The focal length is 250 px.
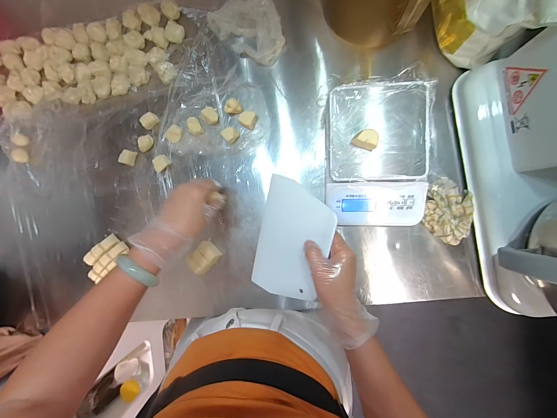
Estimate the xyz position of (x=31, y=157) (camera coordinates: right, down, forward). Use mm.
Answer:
(-532, -112, 550)

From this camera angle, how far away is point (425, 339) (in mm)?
1347

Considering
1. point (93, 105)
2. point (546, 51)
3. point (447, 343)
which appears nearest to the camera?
point (546, 51)

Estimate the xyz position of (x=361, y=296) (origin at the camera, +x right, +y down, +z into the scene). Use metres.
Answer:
(0.150, 0.156, 0.457)

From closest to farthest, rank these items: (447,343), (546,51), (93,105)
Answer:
(546,51) < (93,105) < (447,343)

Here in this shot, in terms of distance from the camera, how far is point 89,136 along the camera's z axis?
536 millimetres

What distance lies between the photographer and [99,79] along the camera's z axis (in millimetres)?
513

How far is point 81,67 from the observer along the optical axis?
0.514 metres

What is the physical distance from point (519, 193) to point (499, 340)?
1179mm

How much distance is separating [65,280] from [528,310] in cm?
87.8

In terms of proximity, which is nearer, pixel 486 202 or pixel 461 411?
pixel 486 202

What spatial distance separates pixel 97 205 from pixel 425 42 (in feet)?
2.364

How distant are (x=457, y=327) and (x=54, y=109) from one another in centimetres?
171.9

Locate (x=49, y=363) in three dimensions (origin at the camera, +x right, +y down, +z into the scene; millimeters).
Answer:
(-236, 160, 263)

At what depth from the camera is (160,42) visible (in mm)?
492

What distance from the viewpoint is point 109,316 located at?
299 millimetres

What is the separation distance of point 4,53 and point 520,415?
222.9 centimetres

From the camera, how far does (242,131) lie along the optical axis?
484 millimetres

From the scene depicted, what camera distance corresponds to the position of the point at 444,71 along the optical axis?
0.442 m

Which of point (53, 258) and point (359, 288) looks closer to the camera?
point (359, 288)

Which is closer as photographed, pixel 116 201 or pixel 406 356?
pixel 116 201

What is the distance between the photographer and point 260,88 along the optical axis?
1.533 feet

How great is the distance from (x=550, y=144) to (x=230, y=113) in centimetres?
50.2
